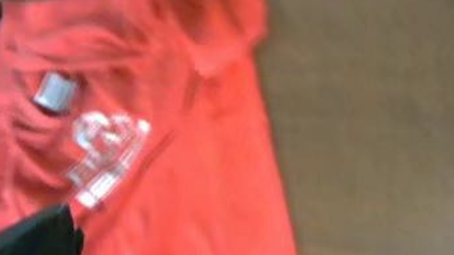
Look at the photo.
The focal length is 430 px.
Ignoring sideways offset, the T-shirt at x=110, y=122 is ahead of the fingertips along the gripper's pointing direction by 12.1 in.
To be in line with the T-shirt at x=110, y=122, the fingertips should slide 6.8 in left.
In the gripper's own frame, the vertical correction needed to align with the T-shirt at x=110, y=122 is 6.4 in down.
